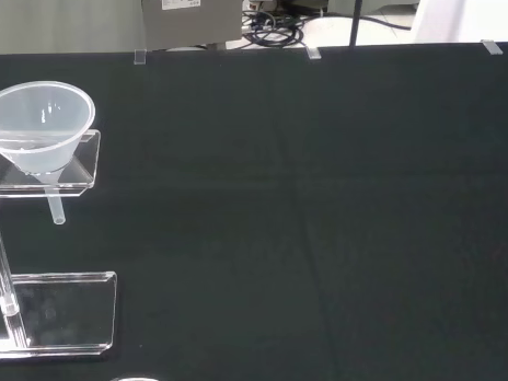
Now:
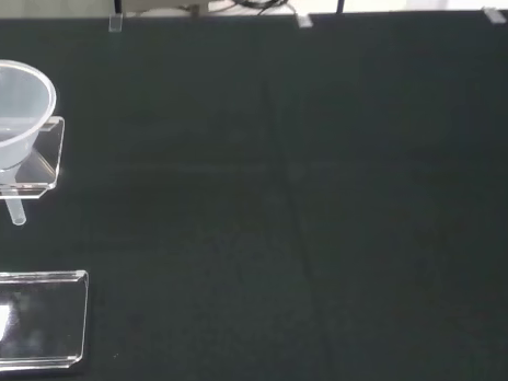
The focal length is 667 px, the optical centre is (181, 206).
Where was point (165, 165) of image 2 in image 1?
[186, 181]
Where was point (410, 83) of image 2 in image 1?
[411, 109]
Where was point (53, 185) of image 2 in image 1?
[91, 185]
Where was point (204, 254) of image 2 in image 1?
[220, 258]
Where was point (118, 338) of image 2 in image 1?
[144, 329]
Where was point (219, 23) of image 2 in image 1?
[235, 56]
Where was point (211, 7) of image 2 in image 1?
[229, 45]
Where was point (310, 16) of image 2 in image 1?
[319, 50]
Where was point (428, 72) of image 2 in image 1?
[428, 99]
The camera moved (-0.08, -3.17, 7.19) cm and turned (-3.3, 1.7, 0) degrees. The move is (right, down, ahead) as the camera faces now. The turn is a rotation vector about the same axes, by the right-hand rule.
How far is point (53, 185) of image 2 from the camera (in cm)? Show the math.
Same point in image 1: (91, 185)
Lens distortion: small
Corrected for the turn = (91, 185) rotated by (3.3, -1.7, 0) degrees = (70, 146)
Parallax in y = 146 - 185 = -39 px
Pixels from centre = 146 - 206 = -60 px
Depth = (focal length × move down - pixels from centre × move ahead) / parallax = (667 × (-3.17) - (-60) × 7.19) / (-39) = (-2114.39 - (-431.4)) / (-39) = -1682.99 / (-39) = 43.2 cm
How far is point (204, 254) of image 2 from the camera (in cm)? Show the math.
Same point in image 1: (220, 258)
Lens distortion: small
Corrected for the turn = (220, 258) rotated by (3.3, -1.7, 0) degrees = (200, 219)
Parallax in y = 219 - 254 = -35 px
Pixels from centre = 219 - 206 = 13 px
Depth = (focal length × move down - pixels from centre × move ahead) / parallax = (667 × (-3.17) - 13 × 7.19) / (-35) = (-2114.39 - 93.47) / (-35) = -2207.86 / (-35) = 63.1 cm
